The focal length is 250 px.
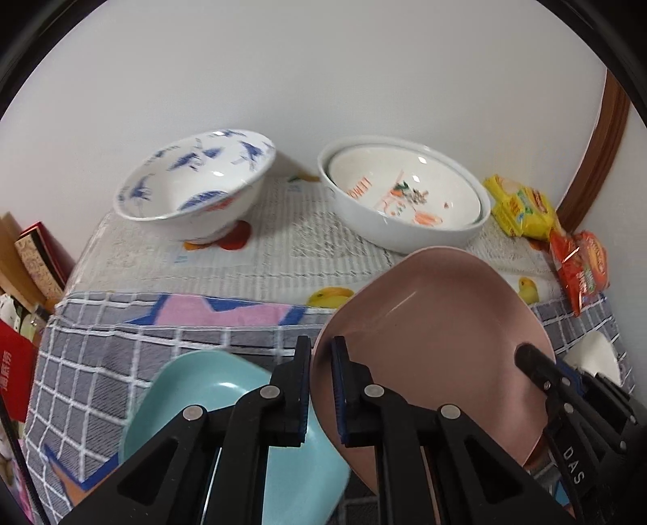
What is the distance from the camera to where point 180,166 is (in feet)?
0.874

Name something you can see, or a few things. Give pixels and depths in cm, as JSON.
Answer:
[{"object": "teal plate", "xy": [202, 387], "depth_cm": 14.9}, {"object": "pink plate", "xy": [437, 323], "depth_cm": 14.2}, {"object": "white bowl", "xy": [404, 194], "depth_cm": 30.2}, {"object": "blue-patterned bowl", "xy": [194, 181], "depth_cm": 28.2}]

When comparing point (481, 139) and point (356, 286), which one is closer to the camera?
point (356, 286)

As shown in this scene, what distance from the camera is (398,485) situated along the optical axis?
4.0 cm

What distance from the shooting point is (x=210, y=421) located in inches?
2.54

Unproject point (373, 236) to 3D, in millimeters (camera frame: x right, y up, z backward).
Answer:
(49, 41, -218)

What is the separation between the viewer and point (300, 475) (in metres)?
0.116

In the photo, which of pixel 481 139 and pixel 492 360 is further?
pixel 481 139

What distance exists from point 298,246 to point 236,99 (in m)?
0.213

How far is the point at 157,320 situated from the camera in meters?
0.185

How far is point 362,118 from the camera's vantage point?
0.918 ft

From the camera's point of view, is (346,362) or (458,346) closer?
(346,362)

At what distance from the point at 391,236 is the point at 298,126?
20.7 centimetres

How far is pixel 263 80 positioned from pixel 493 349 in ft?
1.181

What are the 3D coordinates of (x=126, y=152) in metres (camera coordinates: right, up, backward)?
(-0.296, 0.198, -0.256)

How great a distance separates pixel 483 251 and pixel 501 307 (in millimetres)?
172

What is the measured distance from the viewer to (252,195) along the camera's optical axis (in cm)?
22.4

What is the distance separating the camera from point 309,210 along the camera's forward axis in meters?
0.295
